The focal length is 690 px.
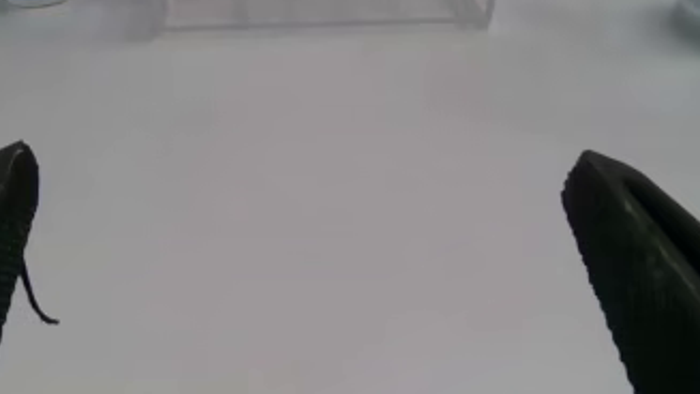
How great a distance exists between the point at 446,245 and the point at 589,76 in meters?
0.19

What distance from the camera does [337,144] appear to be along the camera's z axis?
15.13 inches

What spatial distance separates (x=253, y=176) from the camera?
0.36m

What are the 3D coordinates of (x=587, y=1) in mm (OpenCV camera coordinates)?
(171, -144, 542)

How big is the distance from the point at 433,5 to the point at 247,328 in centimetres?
30.2

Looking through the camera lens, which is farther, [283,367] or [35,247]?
[35,247]

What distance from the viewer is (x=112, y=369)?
0.26 metres

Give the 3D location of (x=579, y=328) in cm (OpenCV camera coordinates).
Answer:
(9.1, 5.4, 30.0)

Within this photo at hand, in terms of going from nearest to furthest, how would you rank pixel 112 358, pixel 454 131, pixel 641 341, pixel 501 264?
pixel 641 341 → pixel 112 358 → pixel 501 264 → pixel 454 131

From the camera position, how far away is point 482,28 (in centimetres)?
49.7

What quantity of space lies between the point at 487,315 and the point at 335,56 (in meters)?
0.22

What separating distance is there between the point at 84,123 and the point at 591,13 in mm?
364

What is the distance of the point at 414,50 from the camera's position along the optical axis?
1.543 ft

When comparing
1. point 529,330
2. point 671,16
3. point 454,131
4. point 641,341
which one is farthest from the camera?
point 671,16

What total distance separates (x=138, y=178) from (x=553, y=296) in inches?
8.10

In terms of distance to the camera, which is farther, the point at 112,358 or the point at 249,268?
the point at 249,268

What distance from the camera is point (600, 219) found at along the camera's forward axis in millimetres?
117

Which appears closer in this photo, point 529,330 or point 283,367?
point 283,367

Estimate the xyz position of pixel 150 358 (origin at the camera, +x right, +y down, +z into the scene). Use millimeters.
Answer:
(-79, 64, 267)

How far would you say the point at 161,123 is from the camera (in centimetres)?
38.9

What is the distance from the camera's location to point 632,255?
0.353ft

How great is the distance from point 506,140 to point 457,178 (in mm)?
47

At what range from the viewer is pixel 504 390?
0.27m
